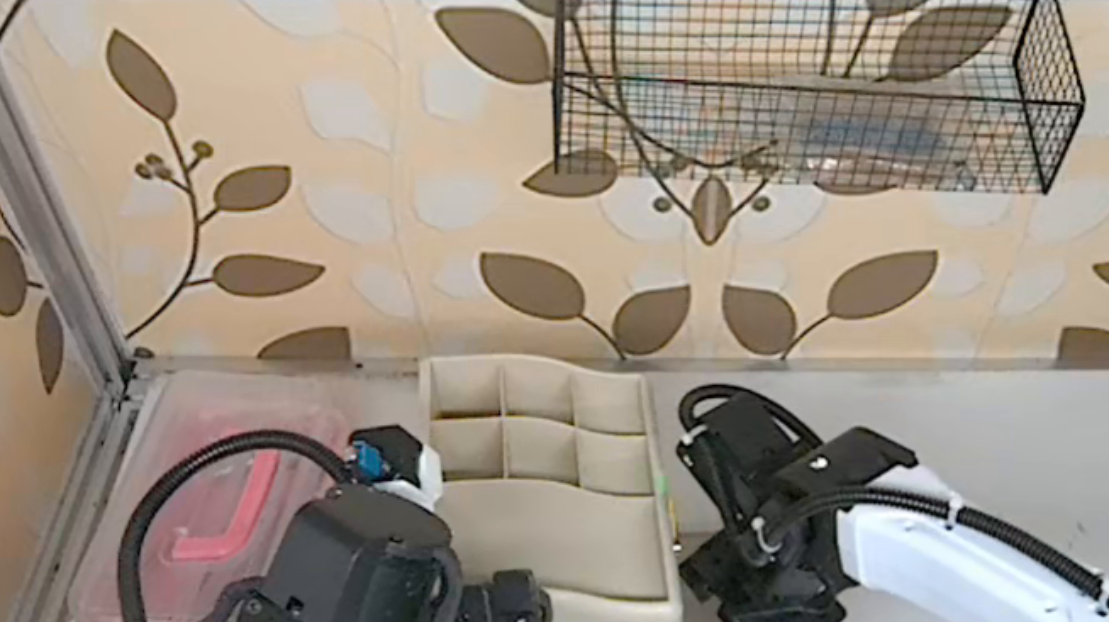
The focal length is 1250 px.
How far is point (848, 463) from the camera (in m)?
0.724
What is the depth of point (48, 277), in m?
1.157
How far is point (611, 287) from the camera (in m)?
1.202
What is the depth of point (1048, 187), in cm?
90.1
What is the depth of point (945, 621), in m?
0.657
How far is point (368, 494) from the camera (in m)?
0.533
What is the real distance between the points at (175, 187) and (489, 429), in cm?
49.8
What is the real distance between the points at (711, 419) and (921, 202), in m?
0.460
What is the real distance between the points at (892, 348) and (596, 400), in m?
0.468
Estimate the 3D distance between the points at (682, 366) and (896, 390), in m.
0.215
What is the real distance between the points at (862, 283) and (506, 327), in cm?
34.9
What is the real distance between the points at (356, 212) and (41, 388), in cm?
34.3
